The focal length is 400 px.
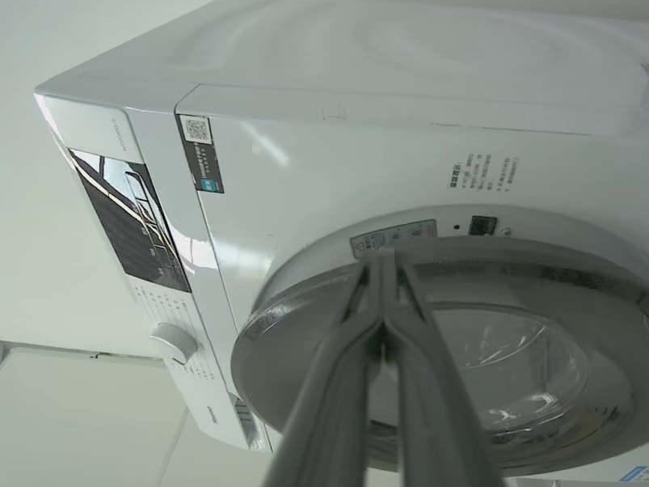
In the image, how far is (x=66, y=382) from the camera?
1.70 metres

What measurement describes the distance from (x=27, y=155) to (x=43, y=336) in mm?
897

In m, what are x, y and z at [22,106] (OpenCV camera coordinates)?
(-0.715, -0.326, 1.022)

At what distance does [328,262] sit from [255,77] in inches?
6.80

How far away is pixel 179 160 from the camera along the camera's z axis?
33.2 centimetres

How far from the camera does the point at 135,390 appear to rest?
163.2 centimetres

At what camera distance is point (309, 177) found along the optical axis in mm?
318

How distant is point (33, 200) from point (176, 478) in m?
0.94

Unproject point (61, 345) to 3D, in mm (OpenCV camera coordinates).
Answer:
(-1043, 405, 1724)

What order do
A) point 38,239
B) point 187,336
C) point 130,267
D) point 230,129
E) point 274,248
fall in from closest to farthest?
point 230,129, point 274,248, point 130,267, point 187,336, point 38,239

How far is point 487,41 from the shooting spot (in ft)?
1.52

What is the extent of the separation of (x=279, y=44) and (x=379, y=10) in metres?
0.28

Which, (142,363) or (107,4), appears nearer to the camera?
(107,4)

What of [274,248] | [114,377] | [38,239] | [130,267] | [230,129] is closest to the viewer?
[230,129]

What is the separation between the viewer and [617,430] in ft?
1.38

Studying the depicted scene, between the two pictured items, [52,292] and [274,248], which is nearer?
[274,248]

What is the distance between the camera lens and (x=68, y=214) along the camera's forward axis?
1.24 m

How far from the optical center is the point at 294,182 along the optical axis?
1.061 feet

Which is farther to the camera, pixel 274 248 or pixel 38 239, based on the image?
pixel 38 239

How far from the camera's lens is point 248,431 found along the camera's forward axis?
2.191 ft

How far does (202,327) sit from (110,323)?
1265mm

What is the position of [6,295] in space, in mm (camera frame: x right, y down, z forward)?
(-1139, 187, 1563)

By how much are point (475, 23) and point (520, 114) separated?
13.85 inches
